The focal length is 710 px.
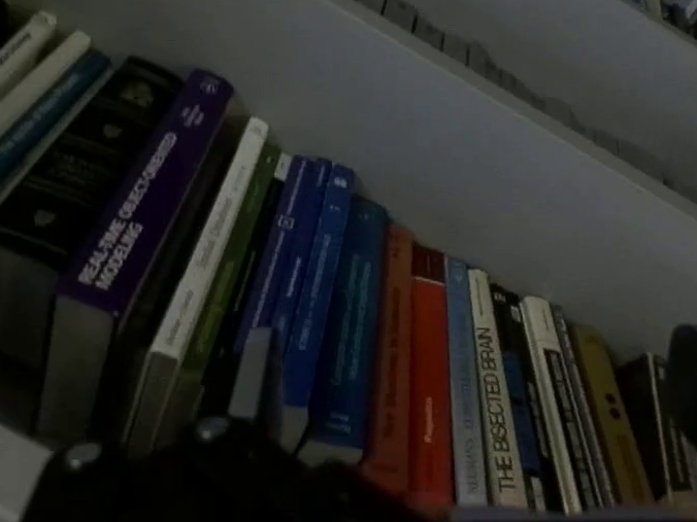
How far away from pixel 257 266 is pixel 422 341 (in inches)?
5.39

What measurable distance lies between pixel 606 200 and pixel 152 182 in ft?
1.068

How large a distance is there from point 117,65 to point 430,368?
14.01 inches

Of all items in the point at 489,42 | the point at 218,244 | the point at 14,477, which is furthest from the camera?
the point at 489,42

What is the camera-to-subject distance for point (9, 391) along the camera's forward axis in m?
0.501

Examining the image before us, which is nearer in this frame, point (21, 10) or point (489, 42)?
point (21, 10)

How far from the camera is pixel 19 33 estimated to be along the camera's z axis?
550mm

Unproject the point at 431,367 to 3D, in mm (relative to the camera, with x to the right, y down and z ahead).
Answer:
(61, 78, 517)

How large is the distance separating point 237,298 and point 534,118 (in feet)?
0.806

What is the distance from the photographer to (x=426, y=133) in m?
0.535

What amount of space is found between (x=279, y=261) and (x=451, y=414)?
0.530 feet

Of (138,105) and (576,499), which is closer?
(576,499)

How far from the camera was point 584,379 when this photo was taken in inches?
22.08

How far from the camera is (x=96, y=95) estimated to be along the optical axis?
52.9cm

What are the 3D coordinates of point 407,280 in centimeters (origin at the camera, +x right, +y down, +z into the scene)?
(4.7, 1.6, 55.9)

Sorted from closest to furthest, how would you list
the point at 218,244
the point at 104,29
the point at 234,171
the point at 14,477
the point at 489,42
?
the point at 14,477, the point at 218,244, the point at 234,171, the point at 104,29, the point at 489,42

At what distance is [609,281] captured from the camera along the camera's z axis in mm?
569

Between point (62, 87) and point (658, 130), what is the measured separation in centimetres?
65.3

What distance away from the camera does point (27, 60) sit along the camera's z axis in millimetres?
541

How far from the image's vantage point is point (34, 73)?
0.533 m

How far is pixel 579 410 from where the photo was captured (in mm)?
533

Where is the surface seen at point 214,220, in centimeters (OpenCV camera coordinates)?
(-9.2, -2.8, 48.6)

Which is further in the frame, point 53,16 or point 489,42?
point 489,42
